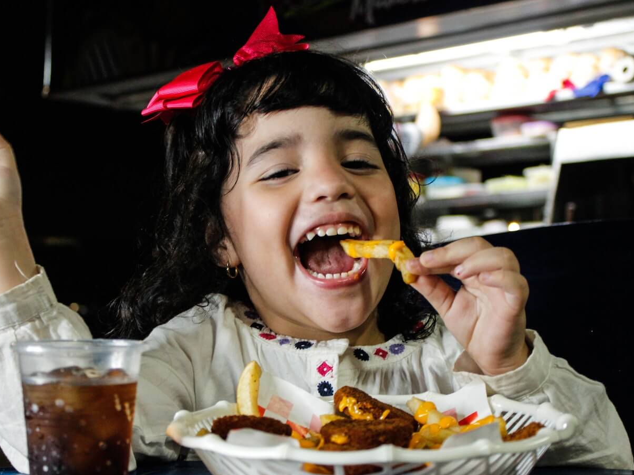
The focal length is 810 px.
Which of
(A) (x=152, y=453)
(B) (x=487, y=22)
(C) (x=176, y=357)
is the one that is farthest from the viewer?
(B) (x=487, y=22)

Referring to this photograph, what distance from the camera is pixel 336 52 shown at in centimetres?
179

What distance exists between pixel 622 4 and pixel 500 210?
143 cm

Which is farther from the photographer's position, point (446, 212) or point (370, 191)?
point (446, 212)

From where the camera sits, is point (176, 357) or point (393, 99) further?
point (393, 99)

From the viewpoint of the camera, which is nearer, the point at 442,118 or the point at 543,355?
the point at 543,355

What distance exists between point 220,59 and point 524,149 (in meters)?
1.83

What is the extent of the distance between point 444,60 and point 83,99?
246cm

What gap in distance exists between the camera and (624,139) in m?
4.18

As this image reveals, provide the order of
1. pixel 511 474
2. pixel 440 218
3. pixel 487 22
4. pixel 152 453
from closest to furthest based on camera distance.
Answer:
pixel 511 474 < pixel 152 453 < pixel 487 22 < pixel 440 218

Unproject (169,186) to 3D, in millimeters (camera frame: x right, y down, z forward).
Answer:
(-302, -106, 1650)

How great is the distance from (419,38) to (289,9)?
0.84 metres

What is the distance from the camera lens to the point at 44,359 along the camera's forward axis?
700 mm

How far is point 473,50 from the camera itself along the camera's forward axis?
14.1 ft

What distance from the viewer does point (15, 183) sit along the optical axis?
3.40ft

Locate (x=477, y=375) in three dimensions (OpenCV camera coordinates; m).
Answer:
(0.22, 0.19, 1.12)

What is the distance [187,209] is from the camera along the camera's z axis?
1.54m

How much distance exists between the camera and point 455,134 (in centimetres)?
491

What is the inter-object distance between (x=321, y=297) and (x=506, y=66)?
3.35 meters

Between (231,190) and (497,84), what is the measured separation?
3.18 metres

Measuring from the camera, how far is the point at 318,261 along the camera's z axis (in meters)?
1.42

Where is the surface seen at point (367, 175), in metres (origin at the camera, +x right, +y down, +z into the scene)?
(0.08, -0.10, 1.35)

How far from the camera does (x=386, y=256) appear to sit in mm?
1135
